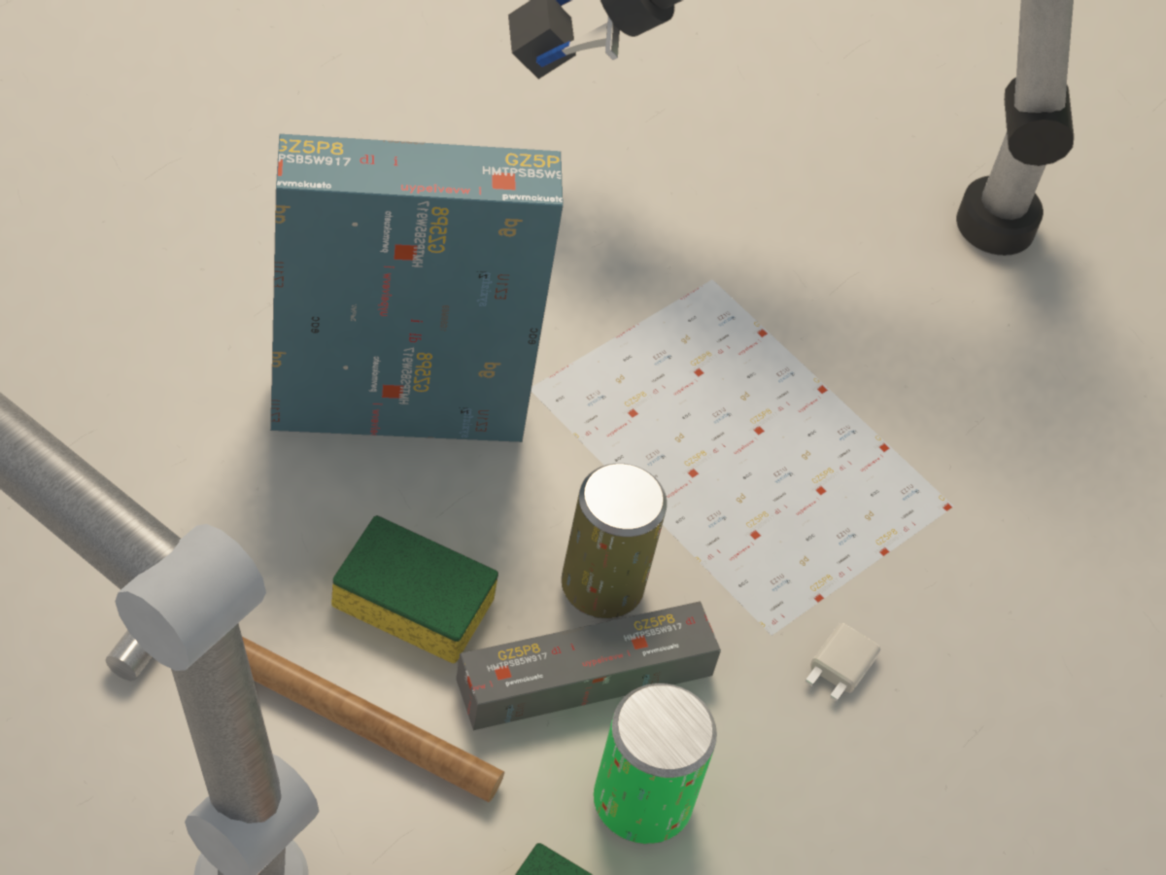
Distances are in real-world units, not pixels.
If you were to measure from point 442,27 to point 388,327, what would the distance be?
504mm

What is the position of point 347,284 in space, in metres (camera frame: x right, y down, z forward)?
(-0.175, -0.113, 1.663)

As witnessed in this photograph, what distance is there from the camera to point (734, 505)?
71.53 inches

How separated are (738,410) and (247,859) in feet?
2.08

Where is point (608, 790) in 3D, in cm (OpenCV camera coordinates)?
(1.8, 25.1, 159.3)

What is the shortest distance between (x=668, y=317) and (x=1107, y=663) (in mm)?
469

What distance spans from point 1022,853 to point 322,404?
2.096 feet

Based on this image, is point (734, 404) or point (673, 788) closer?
point (673, 788)

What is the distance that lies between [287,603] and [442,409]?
20.3 centimetres

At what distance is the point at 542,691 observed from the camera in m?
1.65

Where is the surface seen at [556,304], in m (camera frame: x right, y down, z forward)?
(-0.023, -0.114, 1.921)

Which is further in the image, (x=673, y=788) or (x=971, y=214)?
(x=971, y=214)

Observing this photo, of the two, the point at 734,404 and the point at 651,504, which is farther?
the point at 734,404

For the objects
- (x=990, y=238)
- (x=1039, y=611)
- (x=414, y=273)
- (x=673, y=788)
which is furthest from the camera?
(x=990, y=238)

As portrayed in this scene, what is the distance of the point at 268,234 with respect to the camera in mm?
1928

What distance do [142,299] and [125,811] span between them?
47.2cm

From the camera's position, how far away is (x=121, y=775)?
1.61m

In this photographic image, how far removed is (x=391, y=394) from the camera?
1.77 metres

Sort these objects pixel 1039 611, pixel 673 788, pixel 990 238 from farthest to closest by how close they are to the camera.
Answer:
pixel 990 238 > pixel 1039 611 > pixel 673 788

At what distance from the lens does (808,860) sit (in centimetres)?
163.4

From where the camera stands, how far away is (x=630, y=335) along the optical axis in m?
1.91

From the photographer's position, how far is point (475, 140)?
202.5cm

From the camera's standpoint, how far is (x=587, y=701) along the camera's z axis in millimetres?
1684
